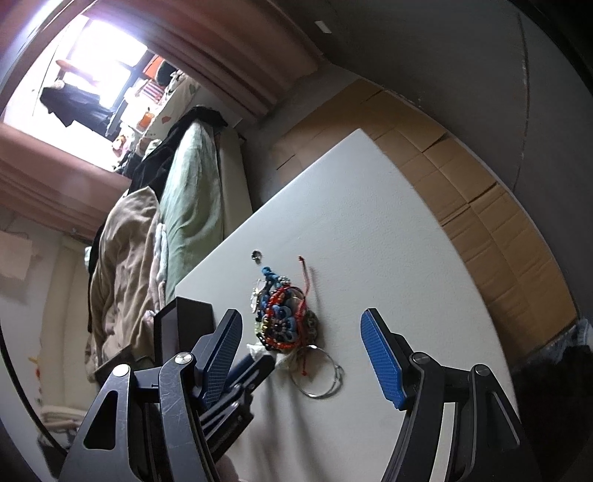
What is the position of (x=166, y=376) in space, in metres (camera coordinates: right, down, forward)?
(-0.046, 0.042, 0.061)

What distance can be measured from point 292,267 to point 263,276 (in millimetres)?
44

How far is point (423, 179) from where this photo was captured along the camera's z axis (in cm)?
60.0

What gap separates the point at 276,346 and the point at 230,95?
1468mm

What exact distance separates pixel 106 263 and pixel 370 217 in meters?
0.844

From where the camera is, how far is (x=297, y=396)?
0.617ft

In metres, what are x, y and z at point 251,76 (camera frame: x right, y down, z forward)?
(-0.291, -1.087, 1.059)

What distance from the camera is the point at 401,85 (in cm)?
63.1

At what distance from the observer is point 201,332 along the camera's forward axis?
0.277 m

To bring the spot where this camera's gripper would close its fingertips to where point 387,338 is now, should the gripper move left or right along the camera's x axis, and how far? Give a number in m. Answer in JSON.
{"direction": "right", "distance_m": 0.036}

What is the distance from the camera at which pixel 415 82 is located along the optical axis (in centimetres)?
52.2

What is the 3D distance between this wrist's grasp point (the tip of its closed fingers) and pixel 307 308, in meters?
0.081

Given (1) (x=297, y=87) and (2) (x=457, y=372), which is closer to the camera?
(2) (x=457, y=372)

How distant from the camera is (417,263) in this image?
158 millimetres

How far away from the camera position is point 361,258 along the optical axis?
192 millimetres

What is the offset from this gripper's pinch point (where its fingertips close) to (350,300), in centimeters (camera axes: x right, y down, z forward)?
(4.2, 0.2, 5.9)

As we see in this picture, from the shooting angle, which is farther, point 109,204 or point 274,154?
point 109,204

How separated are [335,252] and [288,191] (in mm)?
113

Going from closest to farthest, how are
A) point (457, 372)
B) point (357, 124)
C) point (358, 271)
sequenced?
point (457, 372)
point (358, 271)
point (357, 124)

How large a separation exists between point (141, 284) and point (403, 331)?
584mm

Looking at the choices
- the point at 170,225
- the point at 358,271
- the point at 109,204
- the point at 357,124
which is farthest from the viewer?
the point at 109,204

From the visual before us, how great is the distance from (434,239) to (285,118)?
4.358 feet

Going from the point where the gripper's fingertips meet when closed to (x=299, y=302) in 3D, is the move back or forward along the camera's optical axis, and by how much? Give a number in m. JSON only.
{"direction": "forward", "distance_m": 0.078}

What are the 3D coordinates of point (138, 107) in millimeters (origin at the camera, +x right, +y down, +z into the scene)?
(-1553, -1425, 1435)

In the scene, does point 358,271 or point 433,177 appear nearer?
point 358,271

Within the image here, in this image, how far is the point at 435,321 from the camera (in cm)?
13.7

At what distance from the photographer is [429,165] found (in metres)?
0.597
